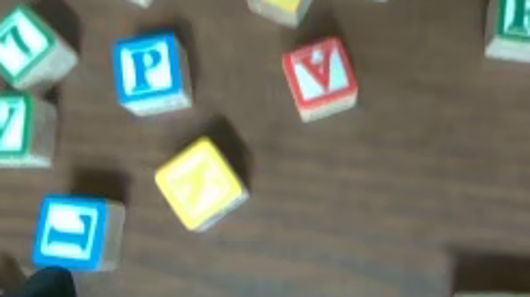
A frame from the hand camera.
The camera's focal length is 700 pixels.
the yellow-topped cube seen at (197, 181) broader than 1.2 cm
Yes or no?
Yes

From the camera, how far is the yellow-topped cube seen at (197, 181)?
32.0 cm

